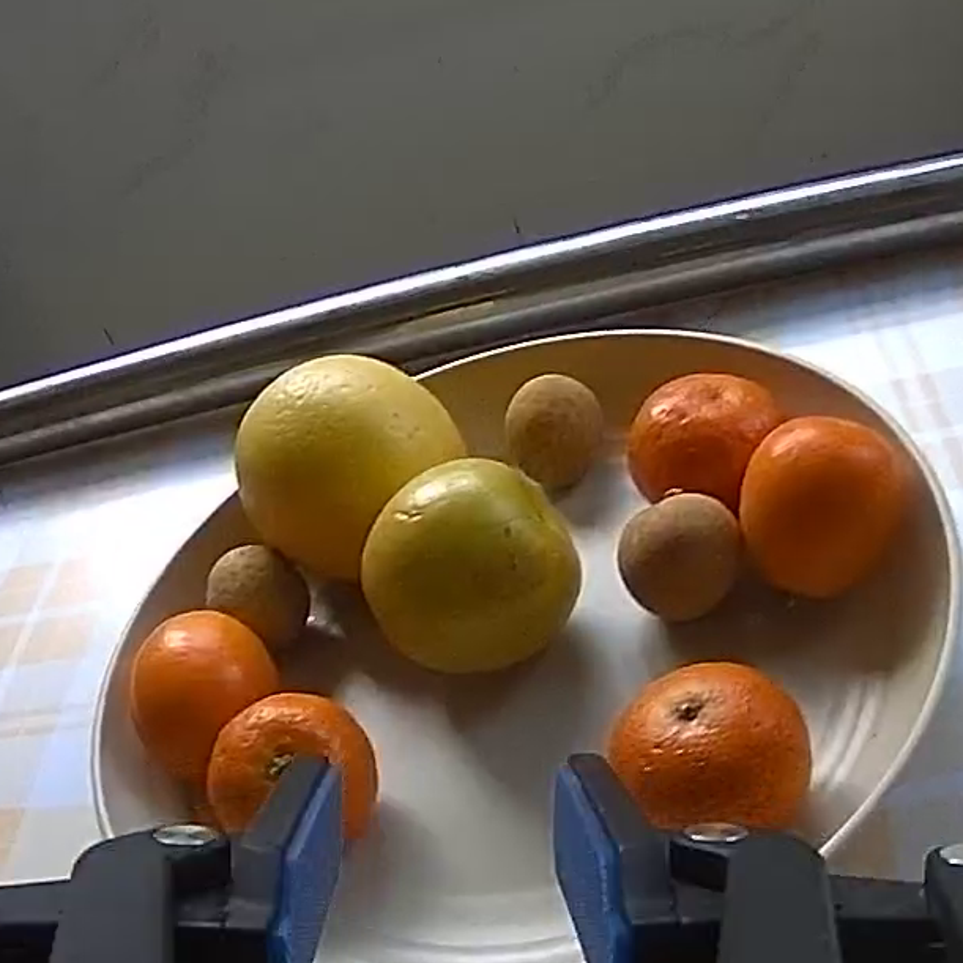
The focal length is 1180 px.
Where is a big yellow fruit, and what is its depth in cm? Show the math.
Pixel: (333, 437)
Edges: (264, 538), (403, 372)
Span in pixels = √((403 - 264)² + (538 - 372)²) = 217 px
Physical span ≈ 5.3 cm
Depth = focal length · physical span / span in pixels = 1180 · 5.3 / 217 = 28.8 cm
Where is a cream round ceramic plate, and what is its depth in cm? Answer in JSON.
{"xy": [446, 921], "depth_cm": 22.2}
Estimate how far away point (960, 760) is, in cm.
21.0
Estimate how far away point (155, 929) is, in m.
0.081
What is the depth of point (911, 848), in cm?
20.0
